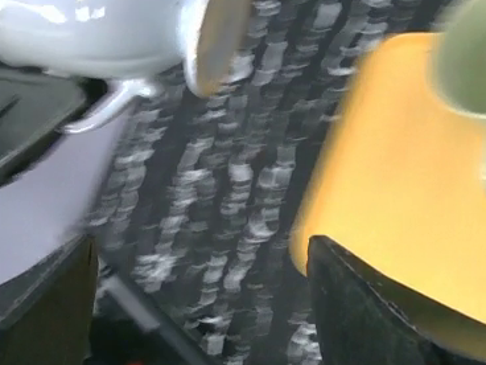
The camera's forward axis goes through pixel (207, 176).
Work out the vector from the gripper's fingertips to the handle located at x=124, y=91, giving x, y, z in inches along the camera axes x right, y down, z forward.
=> (-1.4, -2.2, 3.2)
